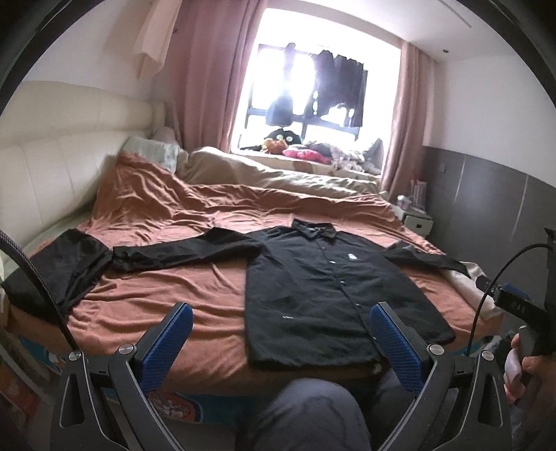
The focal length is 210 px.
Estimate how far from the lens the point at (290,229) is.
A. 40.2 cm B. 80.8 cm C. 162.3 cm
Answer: B. 80.8 cm
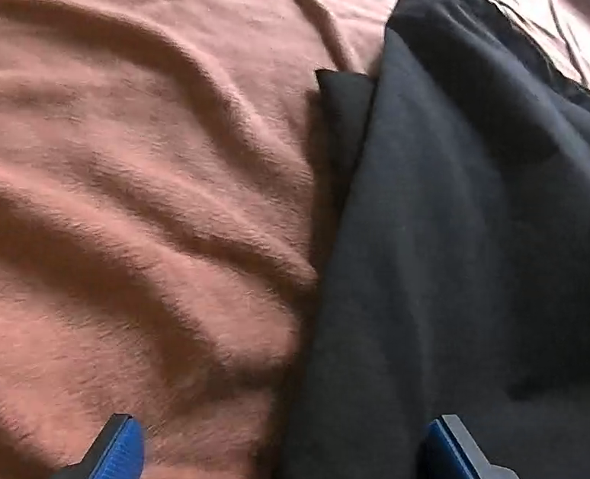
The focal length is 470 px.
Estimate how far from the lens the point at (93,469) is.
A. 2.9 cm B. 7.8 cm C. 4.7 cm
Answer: B. 7.8 cm
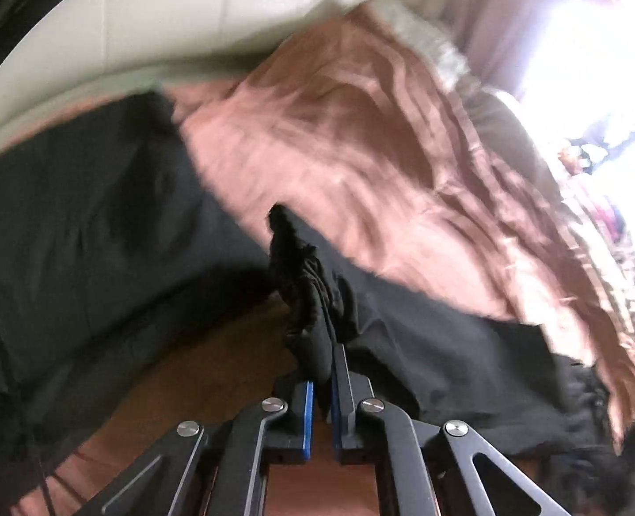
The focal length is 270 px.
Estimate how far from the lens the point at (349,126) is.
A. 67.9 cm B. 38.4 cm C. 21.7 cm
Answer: B. 38.4 cm
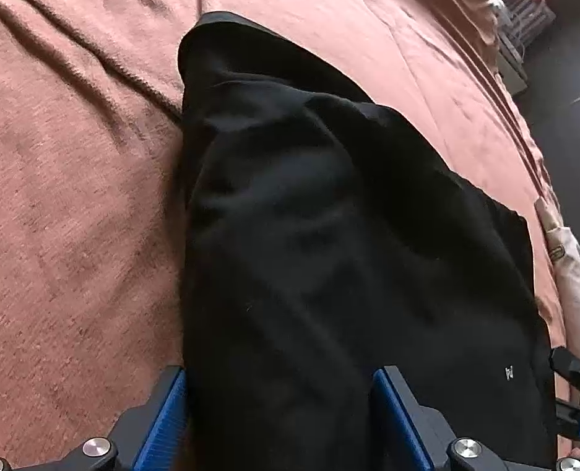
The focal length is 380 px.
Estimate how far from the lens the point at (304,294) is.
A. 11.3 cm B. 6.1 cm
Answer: A. 11.3 cm
